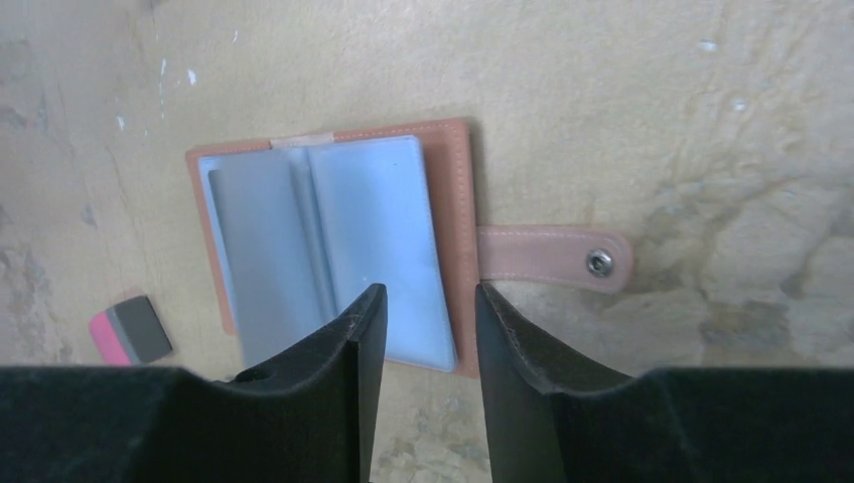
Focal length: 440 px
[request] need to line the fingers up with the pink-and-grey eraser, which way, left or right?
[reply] Relative to the gripper, the pink-and-grey eraser is on the left.
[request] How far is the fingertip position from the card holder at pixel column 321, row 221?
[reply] Straight-line range from the fingertips to the card holder at pixel column 321, row 221: 74 millimetres.
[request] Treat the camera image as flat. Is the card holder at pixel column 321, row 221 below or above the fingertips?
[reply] In the camera image, the card holder at pixel column 321, row 221 is above the fingertips.
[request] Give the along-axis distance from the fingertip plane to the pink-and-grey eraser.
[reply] The pink-and-grey eraser lies ahead of the gripper tips, along the gripper axis, by 46 millimetres.
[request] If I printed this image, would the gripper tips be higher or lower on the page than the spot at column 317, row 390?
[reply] The gripper tips are higher in the image.
